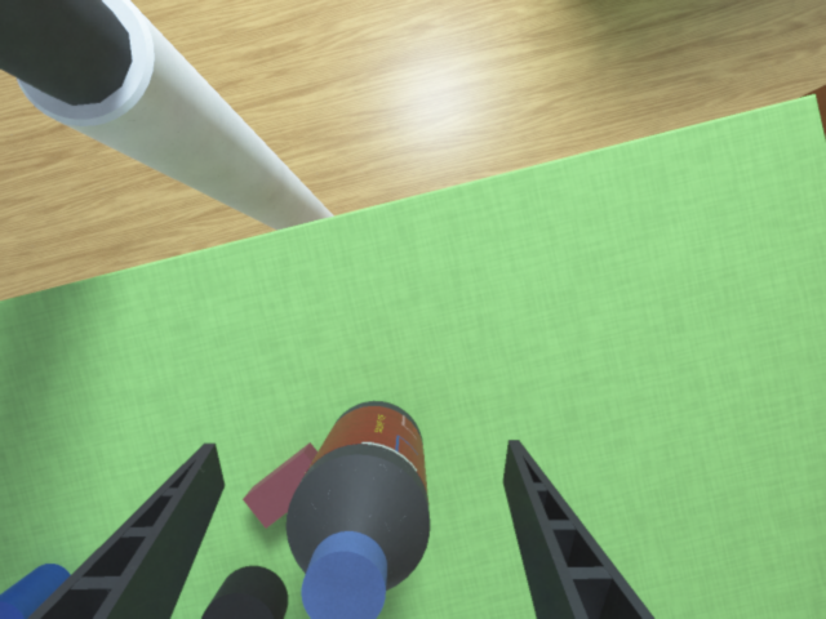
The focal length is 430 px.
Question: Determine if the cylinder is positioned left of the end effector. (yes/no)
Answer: Yes

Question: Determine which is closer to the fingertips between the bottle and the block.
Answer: bottle

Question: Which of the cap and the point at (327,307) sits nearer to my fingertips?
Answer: point at (327,307)

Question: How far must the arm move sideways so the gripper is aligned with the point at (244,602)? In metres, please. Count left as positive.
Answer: 0.090

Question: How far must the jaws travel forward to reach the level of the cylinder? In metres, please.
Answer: 0.085

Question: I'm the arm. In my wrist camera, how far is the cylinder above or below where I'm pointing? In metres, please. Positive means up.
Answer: -0.186

